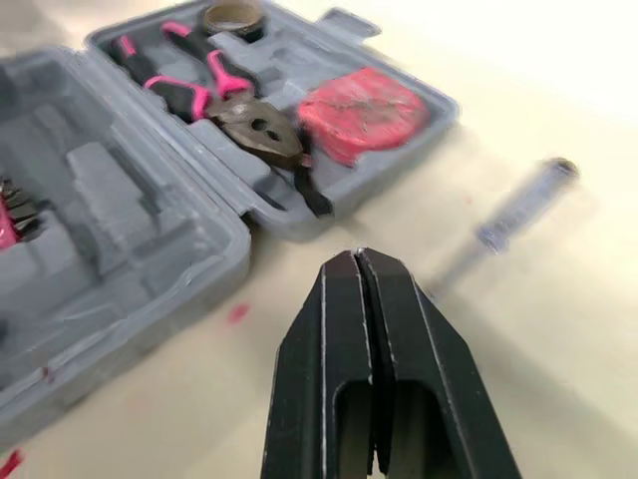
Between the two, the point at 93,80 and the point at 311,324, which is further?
the point at 93,80

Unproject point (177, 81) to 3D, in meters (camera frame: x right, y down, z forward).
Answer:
(-0.074, -0.083, 0.205)

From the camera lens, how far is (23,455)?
0.112 metres

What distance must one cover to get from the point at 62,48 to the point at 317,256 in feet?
0.641

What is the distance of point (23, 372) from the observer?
0.119 metres

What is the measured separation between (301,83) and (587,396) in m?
0.191

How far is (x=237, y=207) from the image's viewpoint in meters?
0.152

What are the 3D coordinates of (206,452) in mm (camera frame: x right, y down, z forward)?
(-33, 64, 114)

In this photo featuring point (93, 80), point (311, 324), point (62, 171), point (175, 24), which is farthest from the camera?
point (175, 24)

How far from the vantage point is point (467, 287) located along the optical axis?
14.9cm

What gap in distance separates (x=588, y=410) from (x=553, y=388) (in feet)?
0.037

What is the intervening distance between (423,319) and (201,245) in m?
0.107

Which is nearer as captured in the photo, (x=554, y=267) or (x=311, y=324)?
(x=311, y=324)

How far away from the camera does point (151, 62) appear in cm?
22.7

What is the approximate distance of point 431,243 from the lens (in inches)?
6.30

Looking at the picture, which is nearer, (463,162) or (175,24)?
(463,162)

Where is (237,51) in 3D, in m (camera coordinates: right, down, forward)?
(-0.048, -0.110, 0.230)

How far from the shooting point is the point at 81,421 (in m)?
0.118

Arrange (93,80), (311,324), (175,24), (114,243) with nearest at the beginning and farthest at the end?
(311,324)
(114,243)
(93,80)
(175,24)

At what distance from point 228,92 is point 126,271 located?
0.108 m

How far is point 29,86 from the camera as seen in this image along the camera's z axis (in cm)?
21.3

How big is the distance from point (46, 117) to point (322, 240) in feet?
0.532

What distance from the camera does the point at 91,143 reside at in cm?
17.7
